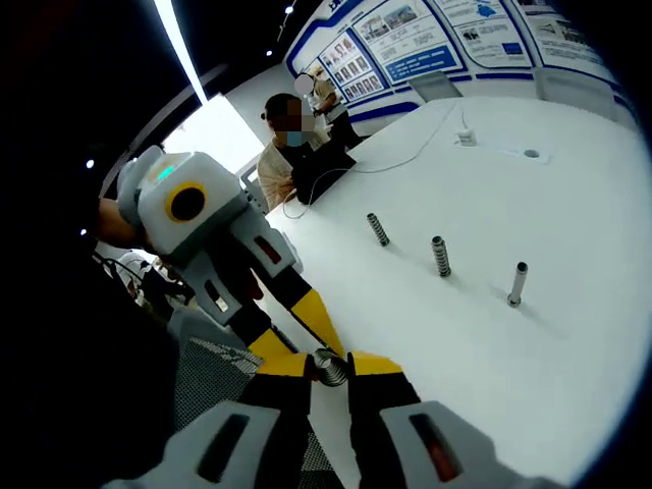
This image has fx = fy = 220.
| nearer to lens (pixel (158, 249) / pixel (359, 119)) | Pixel (158, 249) |
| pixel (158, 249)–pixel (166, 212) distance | 31mm |
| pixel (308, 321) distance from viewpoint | 127mm |
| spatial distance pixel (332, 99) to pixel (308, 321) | 2429mm |
